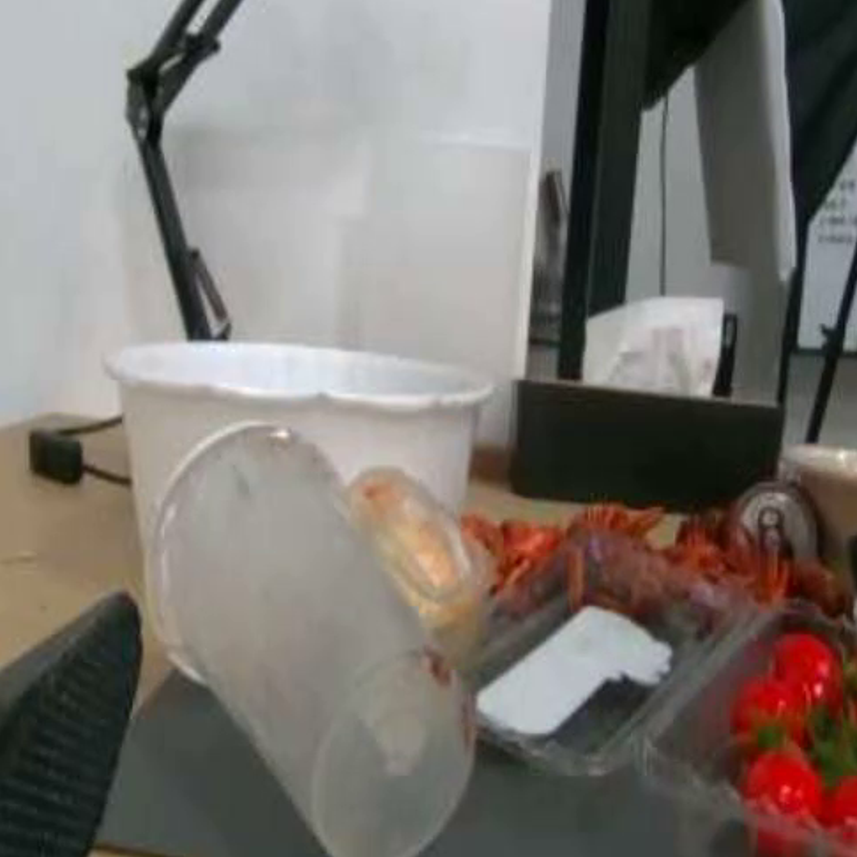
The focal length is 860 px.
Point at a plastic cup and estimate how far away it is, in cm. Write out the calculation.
Pixel: (287, 615)
Edges: (222, 701), (401, 594)
Size in pixels = √((401 − 222)² + (701 − 594)²) = 209 px
Real size ≈ 6.6 cm
Depth = focal length × real size ÷ size in pixels = 860 × 6.6 ÷ 209 = 27.2 cm
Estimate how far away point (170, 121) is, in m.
0.827
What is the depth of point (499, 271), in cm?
77.8
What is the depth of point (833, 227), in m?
2.407
